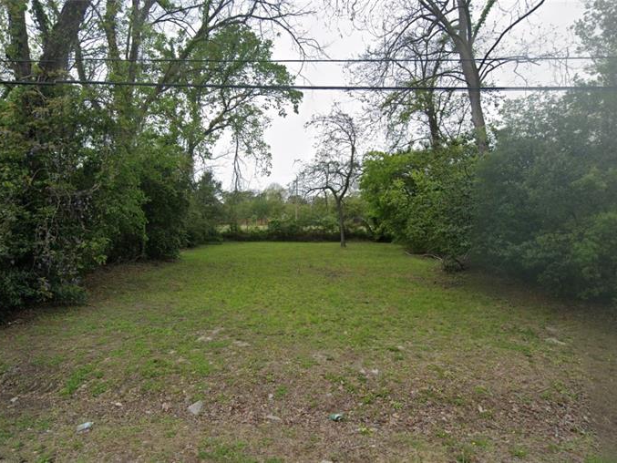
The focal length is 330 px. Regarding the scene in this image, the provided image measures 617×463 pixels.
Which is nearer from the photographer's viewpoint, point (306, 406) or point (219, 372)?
point (306, 406)

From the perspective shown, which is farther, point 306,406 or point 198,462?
point 306,406

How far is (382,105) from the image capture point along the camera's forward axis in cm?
1056

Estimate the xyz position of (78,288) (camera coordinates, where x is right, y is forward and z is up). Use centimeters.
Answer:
(-418, 660, -105)

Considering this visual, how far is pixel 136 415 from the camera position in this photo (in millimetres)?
2895

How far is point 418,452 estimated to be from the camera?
87.1 inches

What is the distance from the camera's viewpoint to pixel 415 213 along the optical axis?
903 cm

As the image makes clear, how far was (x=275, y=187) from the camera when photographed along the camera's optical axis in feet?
130

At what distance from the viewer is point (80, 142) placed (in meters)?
6.63

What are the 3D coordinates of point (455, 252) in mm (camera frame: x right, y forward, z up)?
(3493, 7492, -482)

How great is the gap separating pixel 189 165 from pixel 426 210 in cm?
847

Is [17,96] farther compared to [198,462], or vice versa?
[17,96]

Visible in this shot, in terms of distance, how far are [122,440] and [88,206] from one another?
4.92 m

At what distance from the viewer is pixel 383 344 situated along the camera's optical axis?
4122mm

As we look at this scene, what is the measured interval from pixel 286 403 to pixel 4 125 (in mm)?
6937

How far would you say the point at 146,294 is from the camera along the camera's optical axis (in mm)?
7408

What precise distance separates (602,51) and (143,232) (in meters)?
11.6

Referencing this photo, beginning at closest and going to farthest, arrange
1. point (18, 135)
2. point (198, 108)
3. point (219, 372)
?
point (219, 372) → point (18, 135) → point (198, 108)

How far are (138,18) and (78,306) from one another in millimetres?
7894

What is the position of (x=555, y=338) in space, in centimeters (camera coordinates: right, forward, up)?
(339, 422, -146)

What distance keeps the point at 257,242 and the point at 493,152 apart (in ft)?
63.2

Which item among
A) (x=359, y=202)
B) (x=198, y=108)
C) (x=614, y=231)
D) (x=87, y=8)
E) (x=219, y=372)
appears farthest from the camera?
(x=359, y=202)

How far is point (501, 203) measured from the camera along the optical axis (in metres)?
6.09
